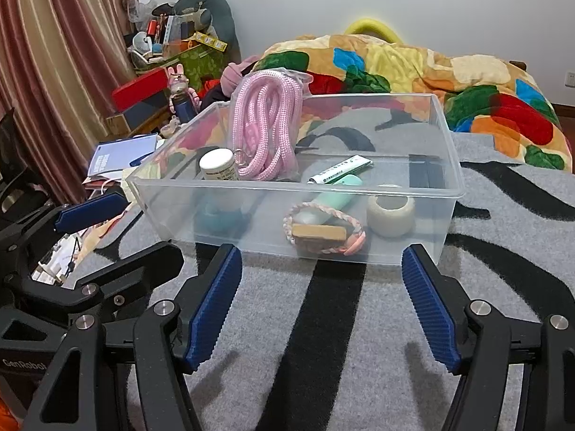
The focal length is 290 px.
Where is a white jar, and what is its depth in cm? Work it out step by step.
Location: (217, 166)
Edge pixels: (198, 164), (237, 164)
Span in pixels = 237 - 198 = 39 px
Physical span ≈ 3.1 cm
Distance = focal length × physical span / span in pixels = 290 × 3.1 / 39 = 23.1 cm
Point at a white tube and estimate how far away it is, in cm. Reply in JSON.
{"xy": [342, 169], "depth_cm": 28.6}
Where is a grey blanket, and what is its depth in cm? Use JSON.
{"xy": [373, 360], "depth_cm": 14.4}
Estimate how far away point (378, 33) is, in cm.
150.5
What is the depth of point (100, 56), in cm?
132.9
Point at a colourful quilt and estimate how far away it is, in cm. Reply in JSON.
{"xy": [420, 72], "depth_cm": 75.4}
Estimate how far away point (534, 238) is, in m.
0.187
